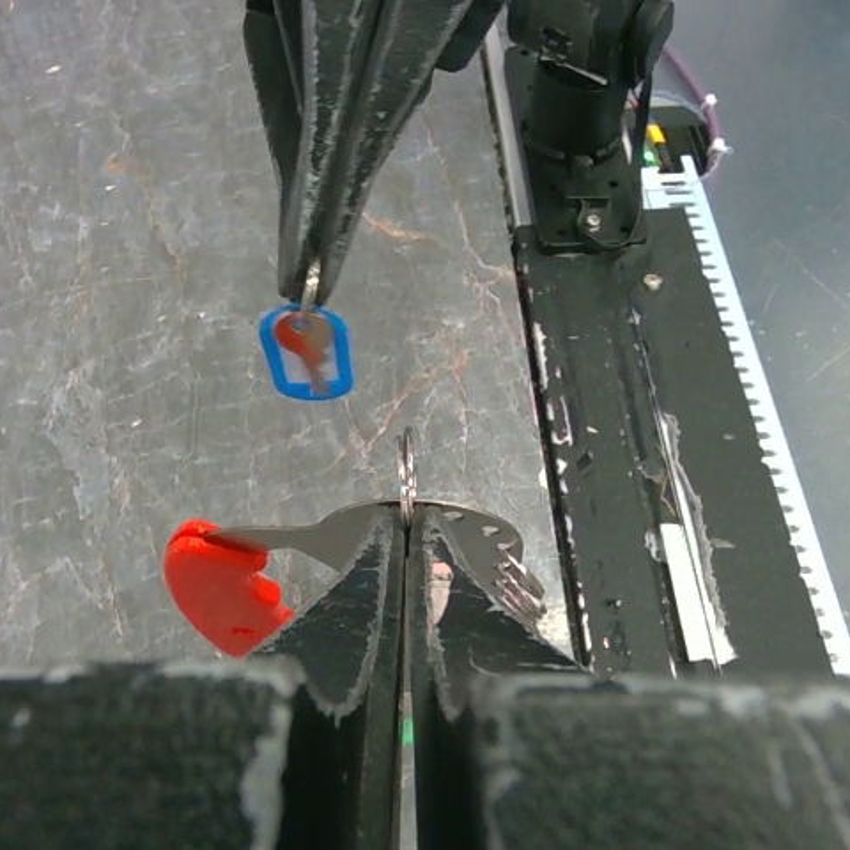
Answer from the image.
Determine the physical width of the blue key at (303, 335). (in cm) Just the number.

2.0

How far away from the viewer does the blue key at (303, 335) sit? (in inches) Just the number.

7.2

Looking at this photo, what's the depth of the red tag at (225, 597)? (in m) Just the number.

0.179

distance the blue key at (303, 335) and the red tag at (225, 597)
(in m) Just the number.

0.064

